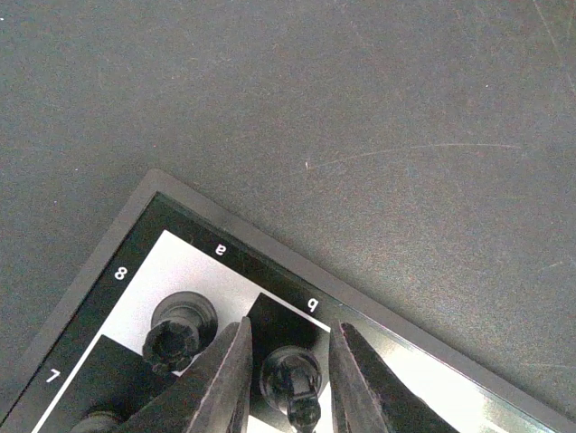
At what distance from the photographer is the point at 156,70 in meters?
0.119

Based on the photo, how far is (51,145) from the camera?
0.368ft

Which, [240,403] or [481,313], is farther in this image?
[481,313]

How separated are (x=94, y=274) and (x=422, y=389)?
0.338ft

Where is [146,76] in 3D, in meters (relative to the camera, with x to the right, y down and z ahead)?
(-0.048, -0.047, 0.119)

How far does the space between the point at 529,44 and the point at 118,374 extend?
19.1cm

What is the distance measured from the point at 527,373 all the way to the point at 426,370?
54mm

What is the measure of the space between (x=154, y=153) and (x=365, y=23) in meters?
0.092

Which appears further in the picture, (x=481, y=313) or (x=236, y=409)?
(x=481, y=313)

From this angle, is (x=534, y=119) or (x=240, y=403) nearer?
(x=240, y=403)

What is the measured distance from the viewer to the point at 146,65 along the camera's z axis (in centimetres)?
11.9

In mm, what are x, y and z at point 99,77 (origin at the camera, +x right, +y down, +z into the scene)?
(-62, -46, 116)

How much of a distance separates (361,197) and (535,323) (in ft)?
0.279

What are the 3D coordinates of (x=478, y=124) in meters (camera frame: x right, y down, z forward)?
(0.075, -0.036, 0.137)

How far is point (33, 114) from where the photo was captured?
0.112m

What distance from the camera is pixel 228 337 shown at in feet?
0.263

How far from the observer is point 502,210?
0.447ft

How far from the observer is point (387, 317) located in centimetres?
11.0

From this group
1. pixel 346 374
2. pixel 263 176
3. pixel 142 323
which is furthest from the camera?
pixel 263 176

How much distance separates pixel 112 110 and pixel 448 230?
126 millimetres

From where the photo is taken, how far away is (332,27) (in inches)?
5.15

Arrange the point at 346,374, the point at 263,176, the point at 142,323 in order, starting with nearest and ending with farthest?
the point at 346,374, the point at 142,323, the point at 263,176

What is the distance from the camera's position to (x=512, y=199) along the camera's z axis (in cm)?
13.7
